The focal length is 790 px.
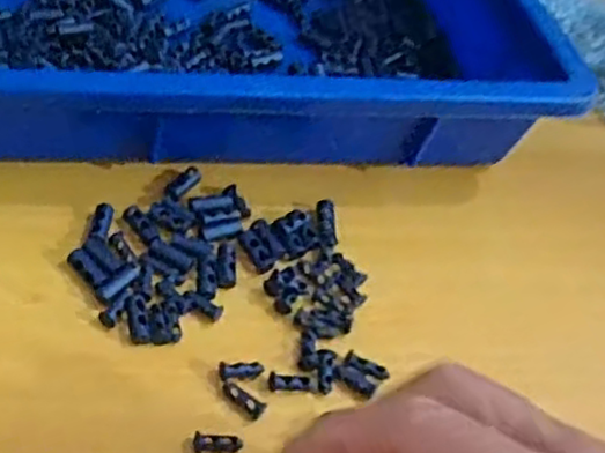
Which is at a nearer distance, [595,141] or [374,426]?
[374,426]

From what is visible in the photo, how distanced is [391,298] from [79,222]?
0.436 ft

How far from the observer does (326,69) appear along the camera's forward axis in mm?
411

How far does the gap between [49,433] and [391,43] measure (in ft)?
0.891

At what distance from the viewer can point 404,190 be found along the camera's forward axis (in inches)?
15.13

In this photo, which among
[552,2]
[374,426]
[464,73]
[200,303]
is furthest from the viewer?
[552,2]

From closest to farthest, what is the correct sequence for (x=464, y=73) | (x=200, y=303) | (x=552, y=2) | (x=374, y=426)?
1. (x=374, y=426)
2. (x=200, y=303)
3. (x=464, y=73)
4. (x=552, y=2)

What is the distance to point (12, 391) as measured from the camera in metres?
0.272

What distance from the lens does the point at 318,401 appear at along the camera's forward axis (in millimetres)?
305

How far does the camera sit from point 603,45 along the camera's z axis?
1.547ft

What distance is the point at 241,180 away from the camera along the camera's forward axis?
0.358 m

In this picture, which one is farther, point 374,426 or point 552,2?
point 552,2

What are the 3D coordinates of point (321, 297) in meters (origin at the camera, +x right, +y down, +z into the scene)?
(0.006, 0.028, 0.333)

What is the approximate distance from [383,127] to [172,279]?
0.113m

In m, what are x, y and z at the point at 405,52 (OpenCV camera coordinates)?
(0.051, -0.091, 0.431)

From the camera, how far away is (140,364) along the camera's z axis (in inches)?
11.56

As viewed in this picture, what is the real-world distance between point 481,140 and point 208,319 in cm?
15.2

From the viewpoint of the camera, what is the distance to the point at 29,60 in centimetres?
35.8

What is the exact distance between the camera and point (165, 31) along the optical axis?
0.397 meters

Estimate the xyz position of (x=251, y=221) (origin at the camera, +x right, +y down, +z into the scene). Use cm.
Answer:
(-2.3, -0.2, 34.7)

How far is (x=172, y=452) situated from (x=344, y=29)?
0.823 ft

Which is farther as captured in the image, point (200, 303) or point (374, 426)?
point (200, 303)

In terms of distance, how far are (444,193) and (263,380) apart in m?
0.140
